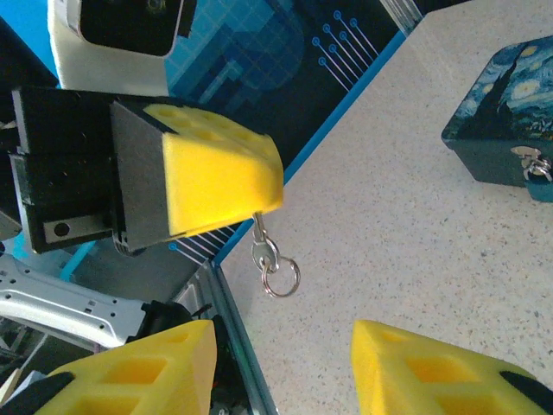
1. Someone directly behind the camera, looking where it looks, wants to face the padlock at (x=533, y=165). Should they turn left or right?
right
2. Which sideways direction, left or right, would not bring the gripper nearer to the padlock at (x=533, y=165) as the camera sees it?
left
